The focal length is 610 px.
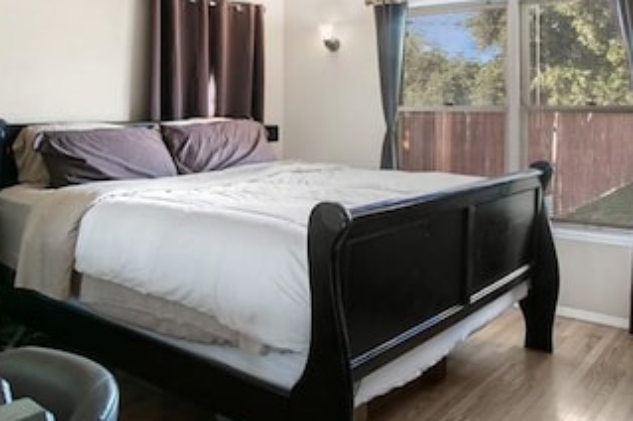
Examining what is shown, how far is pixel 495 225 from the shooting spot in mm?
2813

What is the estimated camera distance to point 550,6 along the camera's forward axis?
3.84m

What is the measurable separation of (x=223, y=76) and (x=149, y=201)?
213cm

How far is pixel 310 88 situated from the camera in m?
5.00

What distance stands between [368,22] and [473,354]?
8.42 ft

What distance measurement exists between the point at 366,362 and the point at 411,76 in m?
2.95

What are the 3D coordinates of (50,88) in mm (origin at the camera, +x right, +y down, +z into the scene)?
(-1608, -745, 3641)

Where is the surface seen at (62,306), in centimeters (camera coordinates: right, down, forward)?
(-114, 42, 283)

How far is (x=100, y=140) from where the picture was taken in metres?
3.40

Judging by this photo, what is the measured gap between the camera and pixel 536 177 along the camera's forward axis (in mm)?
3181

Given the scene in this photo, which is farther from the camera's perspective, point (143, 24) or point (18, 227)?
point (143, 24)

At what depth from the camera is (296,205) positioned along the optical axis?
2484 mm

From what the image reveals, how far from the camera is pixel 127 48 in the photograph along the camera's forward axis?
3.99m

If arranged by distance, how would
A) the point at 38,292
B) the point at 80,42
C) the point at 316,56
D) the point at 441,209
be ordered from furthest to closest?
the point at 316,56
the point at 80,42
the point at 38,292
the point at 441,209

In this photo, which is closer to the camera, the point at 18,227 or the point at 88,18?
the point at 18,227

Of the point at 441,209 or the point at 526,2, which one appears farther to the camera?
the point at 526,2

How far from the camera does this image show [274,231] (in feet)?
6.68

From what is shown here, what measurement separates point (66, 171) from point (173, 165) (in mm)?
706

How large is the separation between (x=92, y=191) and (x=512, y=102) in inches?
107

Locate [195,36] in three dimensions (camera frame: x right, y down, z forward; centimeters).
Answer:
(-87, -125, 425)

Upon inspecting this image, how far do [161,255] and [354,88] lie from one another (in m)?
2.81

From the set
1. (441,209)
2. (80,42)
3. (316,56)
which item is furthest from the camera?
(316,56)

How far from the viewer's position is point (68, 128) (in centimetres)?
344
